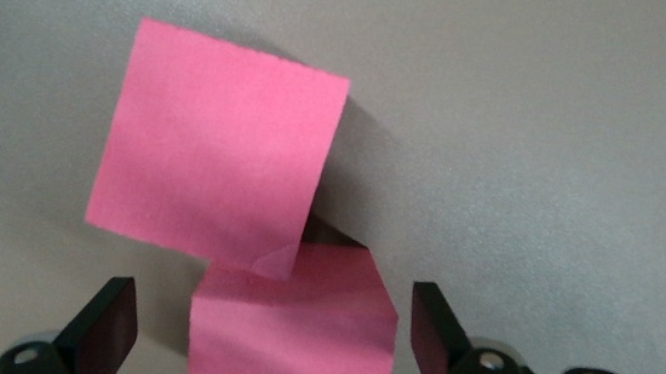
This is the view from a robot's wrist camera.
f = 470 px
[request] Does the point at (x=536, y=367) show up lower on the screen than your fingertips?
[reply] Yes.
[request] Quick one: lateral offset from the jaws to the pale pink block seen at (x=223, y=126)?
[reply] 1.1 centimeters to the left.
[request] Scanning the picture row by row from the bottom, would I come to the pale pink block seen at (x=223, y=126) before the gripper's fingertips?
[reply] No.
